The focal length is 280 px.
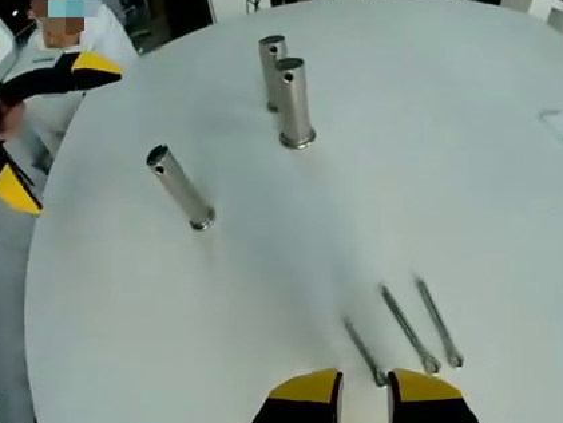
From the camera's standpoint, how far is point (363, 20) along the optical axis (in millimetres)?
347

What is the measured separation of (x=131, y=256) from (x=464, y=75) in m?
0.356

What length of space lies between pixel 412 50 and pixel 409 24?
0.109 meters

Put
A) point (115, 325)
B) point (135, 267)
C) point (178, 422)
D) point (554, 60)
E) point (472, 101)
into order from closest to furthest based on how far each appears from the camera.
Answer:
1. point (178, 422)
2. point (115, 325)
3. point (135, 267)
4. point (472, 101)
5. point (554, 60)

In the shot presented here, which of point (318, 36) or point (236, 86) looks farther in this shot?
point (318, 36)

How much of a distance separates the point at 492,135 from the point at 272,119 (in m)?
0.187

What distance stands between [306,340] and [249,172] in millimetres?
120

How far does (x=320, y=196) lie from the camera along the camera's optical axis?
0.581 ft

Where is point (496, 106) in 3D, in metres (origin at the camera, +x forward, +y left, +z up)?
(0.204, -0.199, 0.113)

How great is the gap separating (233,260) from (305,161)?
0.274ft

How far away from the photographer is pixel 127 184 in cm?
22.7

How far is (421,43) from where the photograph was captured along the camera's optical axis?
0.943 feet

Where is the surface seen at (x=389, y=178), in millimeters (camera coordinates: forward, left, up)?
(175, -70, 23)

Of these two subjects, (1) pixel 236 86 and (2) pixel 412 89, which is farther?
(1) pixel 236 86

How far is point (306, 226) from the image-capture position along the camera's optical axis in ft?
0.547

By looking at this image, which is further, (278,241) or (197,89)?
(197,89)

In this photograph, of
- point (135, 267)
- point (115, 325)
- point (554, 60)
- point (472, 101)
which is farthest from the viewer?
point (554, 60)

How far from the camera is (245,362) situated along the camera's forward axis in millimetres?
131

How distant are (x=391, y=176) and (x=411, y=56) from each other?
0.638 ft

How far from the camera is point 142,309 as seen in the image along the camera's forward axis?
15.9cm

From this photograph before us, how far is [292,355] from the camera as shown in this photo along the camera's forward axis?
0.421 ft

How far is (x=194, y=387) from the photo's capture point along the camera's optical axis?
0.128 metres

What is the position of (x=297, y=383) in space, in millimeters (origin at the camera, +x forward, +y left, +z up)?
(90, -3, -62)
